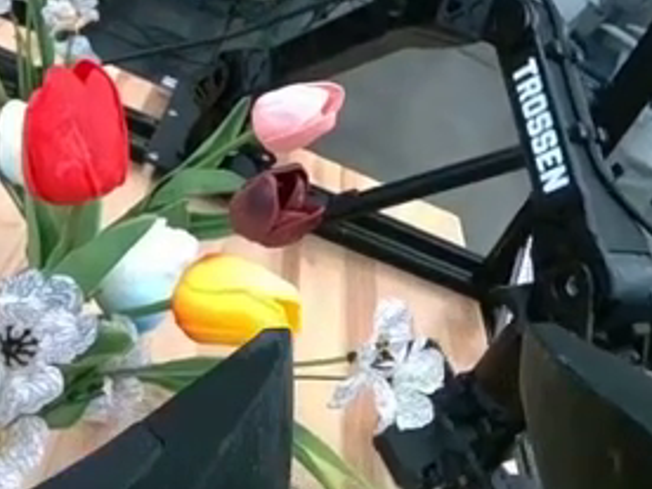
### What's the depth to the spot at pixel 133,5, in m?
approx. 2.772 metres

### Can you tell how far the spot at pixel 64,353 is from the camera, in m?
approx. 0.237 metres

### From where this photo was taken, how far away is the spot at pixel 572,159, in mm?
approx. 488 millimetres

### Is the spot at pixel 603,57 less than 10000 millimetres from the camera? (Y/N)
Y

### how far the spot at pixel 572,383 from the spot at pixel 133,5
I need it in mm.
approx. 2918 millimetres

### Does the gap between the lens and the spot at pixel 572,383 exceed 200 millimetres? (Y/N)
N

